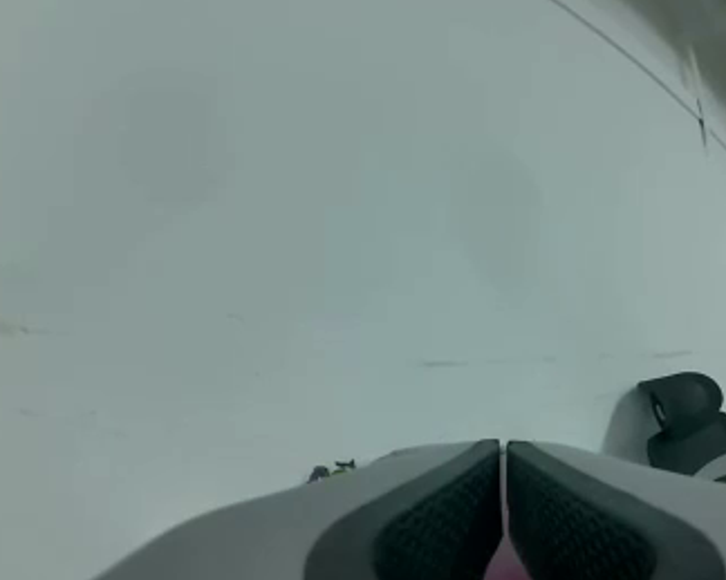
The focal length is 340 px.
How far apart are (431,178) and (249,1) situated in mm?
514

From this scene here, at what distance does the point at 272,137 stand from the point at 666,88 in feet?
4.971

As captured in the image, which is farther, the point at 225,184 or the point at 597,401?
the point at 597,401

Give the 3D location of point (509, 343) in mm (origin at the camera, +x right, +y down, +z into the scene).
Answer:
(290, 114, 639)

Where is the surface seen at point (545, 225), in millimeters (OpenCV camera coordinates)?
(405, -152, 681)

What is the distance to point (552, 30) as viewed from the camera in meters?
0.746

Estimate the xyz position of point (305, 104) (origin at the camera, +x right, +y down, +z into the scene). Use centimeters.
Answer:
(-11.9, -32.6, 59.2)

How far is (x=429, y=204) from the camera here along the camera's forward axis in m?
0.628

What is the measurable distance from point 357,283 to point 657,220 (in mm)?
975

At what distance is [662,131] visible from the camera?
2.752 ft

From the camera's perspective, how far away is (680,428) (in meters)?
0.585

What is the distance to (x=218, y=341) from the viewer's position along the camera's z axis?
1.774 ft

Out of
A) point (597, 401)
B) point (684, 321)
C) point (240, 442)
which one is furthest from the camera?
point (684, 321)

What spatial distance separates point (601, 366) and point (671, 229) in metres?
0.606

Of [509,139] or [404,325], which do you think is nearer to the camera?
[404,325]

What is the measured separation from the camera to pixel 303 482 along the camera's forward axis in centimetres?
53.9

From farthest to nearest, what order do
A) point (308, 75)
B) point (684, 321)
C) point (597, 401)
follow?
point (684, 321)
point (597, 401)
point (308, 75)

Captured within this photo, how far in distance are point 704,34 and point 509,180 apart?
2311 mm

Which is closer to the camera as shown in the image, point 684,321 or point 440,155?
point 440,155

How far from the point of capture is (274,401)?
1.799 ft

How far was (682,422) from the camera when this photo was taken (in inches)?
23.38

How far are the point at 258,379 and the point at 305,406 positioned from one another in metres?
0.083

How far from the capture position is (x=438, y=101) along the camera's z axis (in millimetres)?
648
